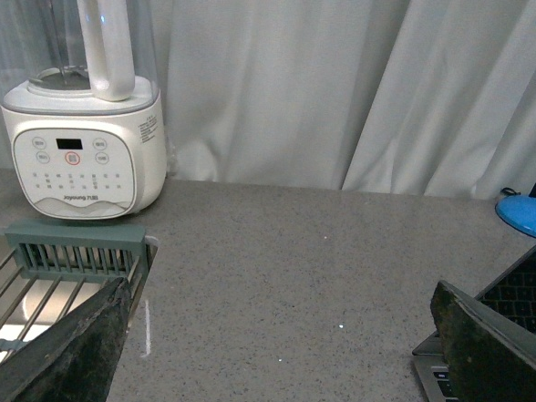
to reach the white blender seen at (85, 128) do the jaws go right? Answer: no
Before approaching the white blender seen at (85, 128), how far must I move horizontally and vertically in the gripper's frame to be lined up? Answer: 20.4 cm left, then 5.3 cm down
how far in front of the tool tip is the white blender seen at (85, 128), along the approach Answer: about 36.2 cm
